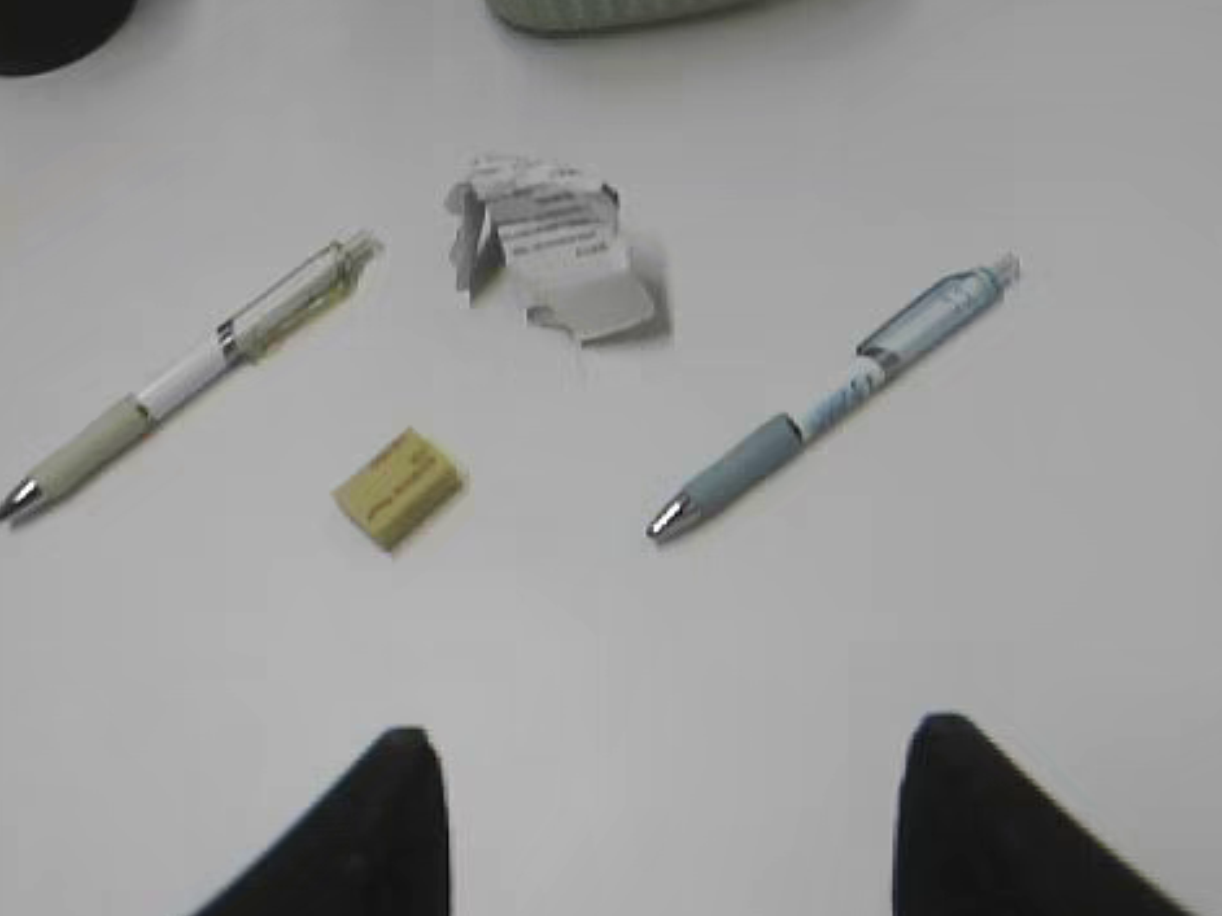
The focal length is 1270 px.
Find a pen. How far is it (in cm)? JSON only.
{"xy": [956, 299], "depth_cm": 38.9}
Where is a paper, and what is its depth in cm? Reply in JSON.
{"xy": [553, 211], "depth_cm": 38.6}
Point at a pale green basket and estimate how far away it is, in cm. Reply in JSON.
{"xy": [535, 14], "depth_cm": 45.1}
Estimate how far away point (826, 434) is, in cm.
38.1
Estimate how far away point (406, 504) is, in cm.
37.0
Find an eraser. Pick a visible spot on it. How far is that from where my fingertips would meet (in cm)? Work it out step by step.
Where the fingertips would meet: pixel (674, 818), depth ≈ 12.1 cm
Eraser: pixel (408, 481), depth ≈ 37.4 cm
Forward = object depth - fingertip depth = 37.4 - 12.1 = 25.3 cm
Right of the fingertips ≈ -8.1 cm
Down from the fingertips ≈ -4.6 cm
Distance = √(forward² + right² + down²) = √(25.3² + (-8.1)² + (-4.6)²) = 27.0 cm
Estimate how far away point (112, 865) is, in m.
0.34
